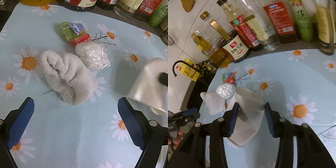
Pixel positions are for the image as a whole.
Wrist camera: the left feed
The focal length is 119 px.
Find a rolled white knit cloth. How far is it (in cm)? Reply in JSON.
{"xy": [67, 79], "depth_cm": 14.4}
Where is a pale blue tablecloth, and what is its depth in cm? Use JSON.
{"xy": [68, 140], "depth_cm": 15.3}
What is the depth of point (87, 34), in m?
0.222
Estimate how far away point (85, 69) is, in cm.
15.8
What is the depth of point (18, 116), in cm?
8.0
